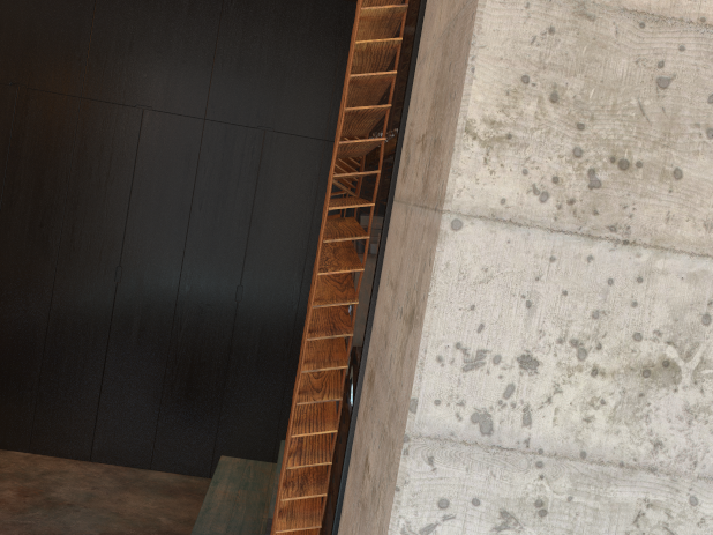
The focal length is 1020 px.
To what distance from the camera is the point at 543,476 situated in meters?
0.91

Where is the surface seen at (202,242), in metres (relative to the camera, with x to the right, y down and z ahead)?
(-0.93, -0.15, 6.28)

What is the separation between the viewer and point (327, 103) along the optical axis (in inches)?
246

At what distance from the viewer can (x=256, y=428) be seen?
6386mm

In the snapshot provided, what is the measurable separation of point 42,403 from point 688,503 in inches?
231

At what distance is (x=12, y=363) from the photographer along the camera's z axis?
248 inches

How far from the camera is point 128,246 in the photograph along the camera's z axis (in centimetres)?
627

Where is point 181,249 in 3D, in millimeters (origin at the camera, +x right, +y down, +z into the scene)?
(-1056, -112, 6286)

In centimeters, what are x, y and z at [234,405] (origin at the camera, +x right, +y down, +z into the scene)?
(-75, 85, 637)

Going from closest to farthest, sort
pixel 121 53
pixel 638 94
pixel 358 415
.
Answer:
1. pixel 638 94
2. pixel 358 415
3. pixel 121 53

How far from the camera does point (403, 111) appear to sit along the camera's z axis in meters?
1.55

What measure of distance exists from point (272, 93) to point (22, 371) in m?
2.26

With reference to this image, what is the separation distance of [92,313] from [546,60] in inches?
225

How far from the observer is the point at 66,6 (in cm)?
615

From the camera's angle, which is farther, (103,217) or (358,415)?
(103,217)

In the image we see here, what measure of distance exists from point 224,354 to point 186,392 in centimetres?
33

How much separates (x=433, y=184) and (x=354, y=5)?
17.7ft

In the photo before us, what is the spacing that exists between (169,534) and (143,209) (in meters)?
1.97

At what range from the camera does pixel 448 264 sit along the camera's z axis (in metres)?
0.90

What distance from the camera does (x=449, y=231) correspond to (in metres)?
0.89

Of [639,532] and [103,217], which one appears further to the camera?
[103,217]

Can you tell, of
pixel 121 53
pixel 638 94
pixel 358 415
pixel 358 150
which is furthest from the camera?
pixel 121 53
